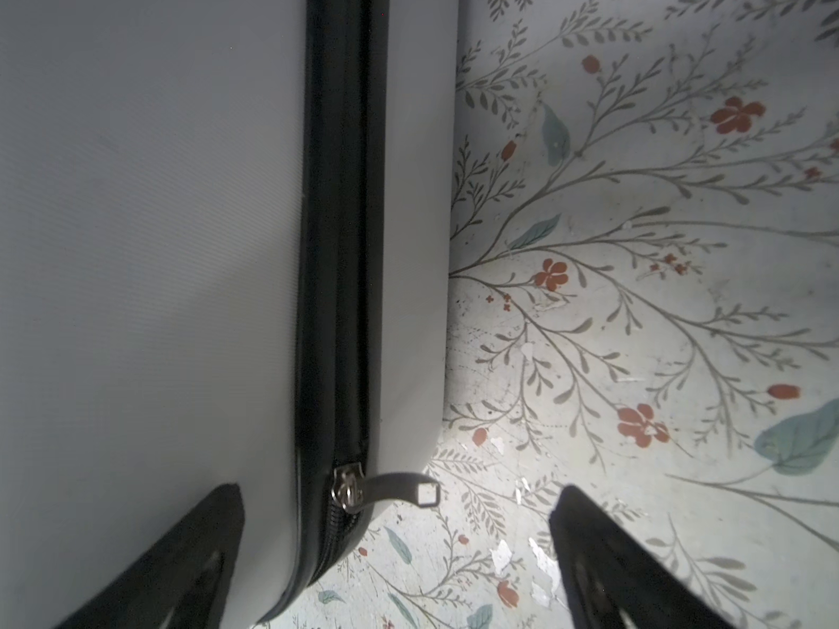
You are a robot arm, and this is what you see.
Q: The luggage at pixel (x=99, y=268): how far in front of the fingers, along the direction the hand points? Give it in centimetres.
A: Around 0.5 centimetres forward.
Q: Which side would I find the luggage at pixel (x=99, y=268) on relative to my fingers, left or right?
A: I'd say left.
